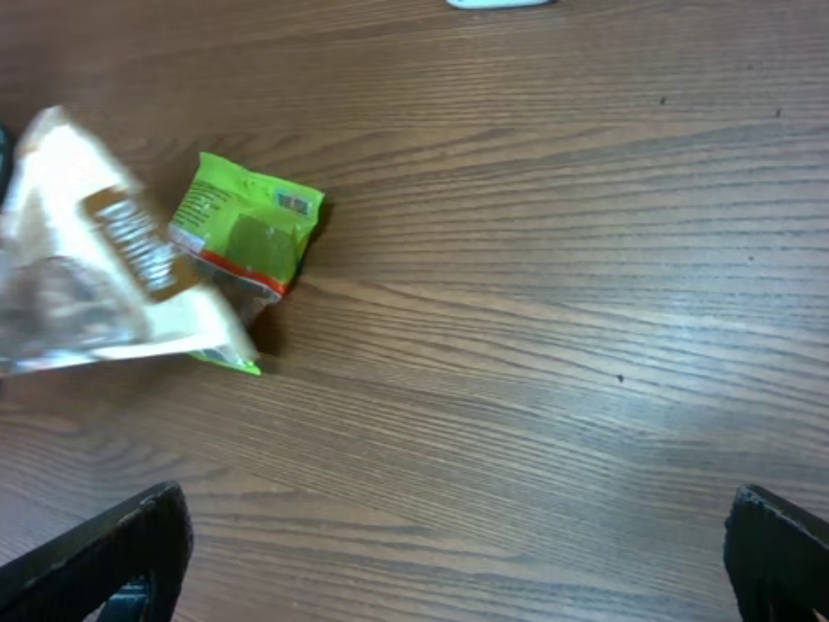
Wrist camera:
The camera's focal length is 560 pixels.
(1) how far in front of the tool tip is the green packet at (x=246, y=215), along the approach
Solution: 36.9 centimeters
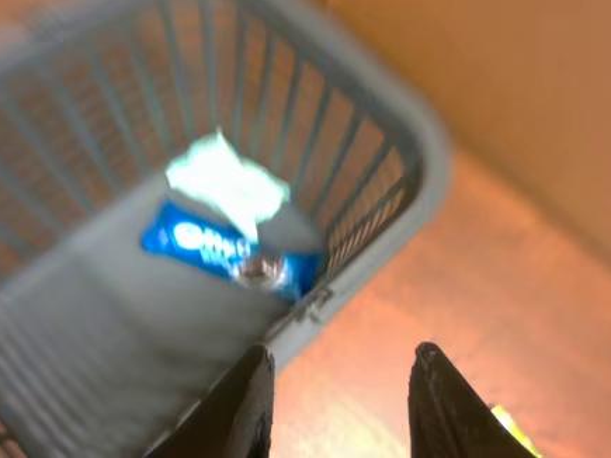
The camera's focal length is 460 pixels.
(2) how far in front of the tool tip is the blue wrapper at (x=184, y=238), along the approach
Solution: 36.7 centimeters
